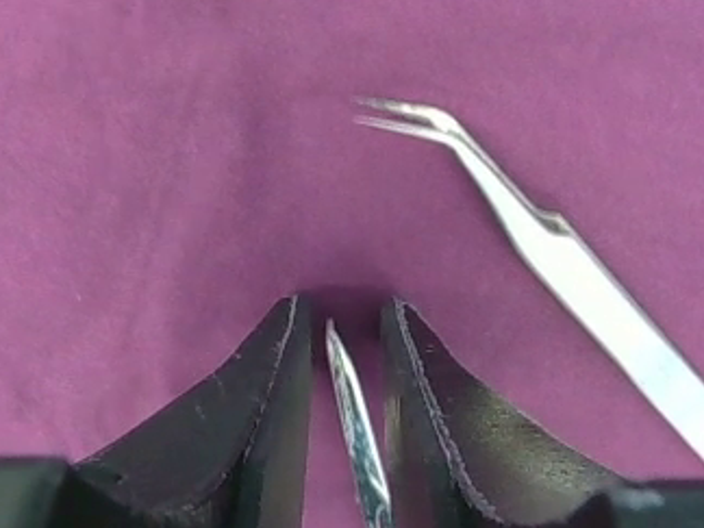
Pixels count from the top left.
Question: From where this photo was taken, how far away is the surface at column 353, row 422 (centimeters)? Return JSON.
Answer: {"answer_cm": 16.0}

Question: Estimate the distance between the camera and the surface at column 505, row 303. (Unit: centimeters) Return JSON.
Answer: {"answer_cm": 15.0}

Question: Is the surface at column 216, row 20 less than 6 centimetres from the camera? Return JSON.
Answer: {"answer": false}

